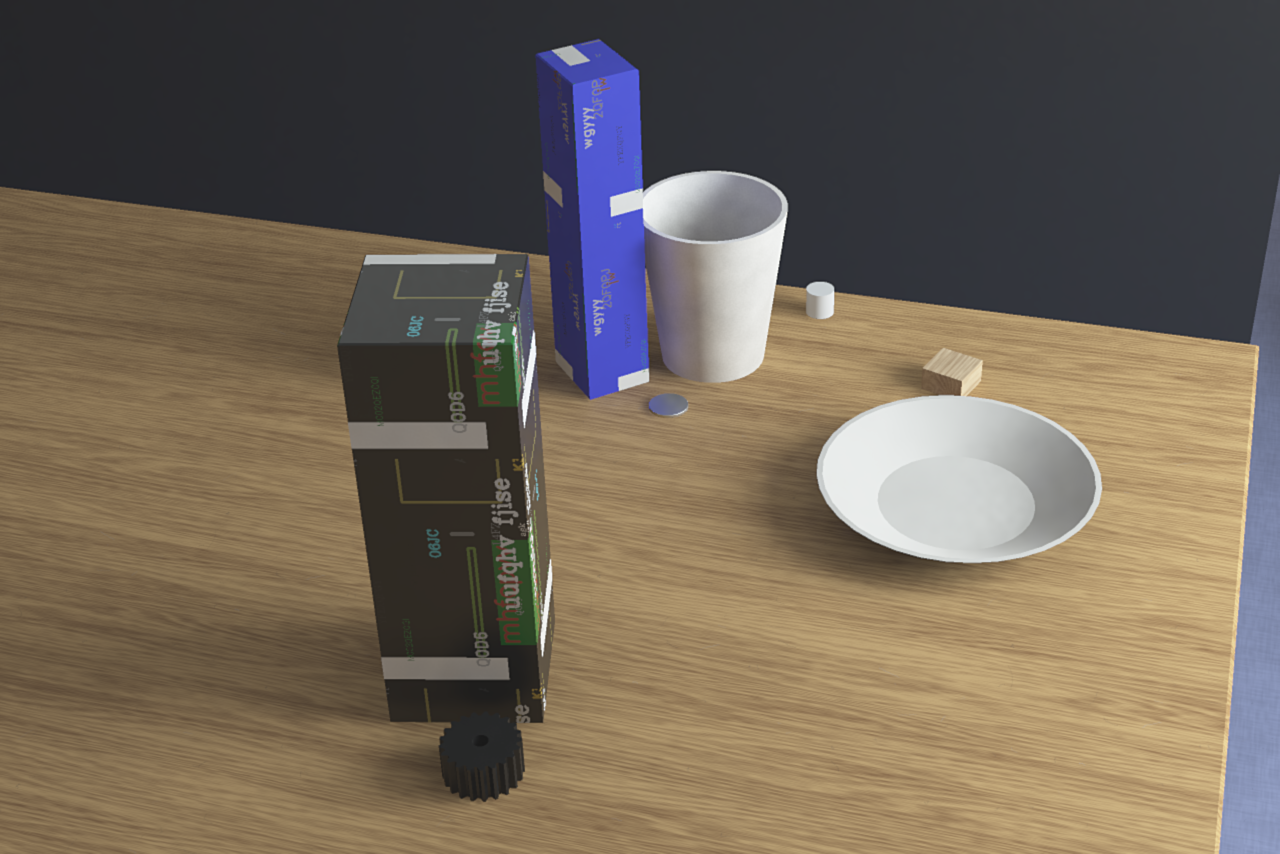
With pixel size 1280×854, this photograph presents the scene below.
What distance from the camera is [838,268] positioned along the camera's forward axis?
1.61 metres

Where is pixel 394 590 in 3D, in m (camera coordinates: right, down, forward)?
(-0.108, 0.072, 0.861)

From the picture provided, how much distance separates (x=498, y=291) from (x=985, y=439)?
353 millimetres

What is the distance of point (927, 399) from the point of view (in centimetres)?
107.4

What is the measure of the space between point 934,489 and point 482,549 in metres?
0.29

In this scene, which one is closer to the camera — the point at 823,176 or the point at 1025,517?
the point at 1025,517

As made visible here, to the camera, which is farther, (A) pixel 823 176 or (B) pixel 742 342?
(A) pixel 823 176

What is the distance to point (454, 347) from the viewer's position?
78.7cm

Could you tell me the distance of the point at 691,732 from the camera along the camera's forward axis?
89.7cm

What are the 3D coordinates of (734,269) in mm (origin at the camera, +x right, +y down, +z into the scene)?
(52, -87, 1080)

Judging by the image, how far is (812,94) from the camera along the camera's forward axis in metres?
1.53

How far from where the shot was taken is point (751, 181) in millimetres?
1128

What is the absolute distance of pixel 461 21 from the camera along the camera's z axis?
5.208 feet

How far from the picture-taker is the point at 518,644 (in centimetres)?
87.7

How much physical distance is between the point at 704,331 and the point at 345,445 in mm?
212

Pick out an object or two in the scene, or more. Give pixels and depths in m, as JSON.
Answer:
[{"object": "block", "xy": [951, 373], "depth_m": 1.108}, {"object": "gear", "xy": [482, 756], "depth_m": 0.861}]

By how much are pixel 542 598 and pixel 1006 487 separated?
0.28 meters

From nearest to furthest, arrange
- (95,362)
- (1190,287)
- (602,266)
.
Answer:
1. (602,266)
2. (95,362)
3. (1190,287)
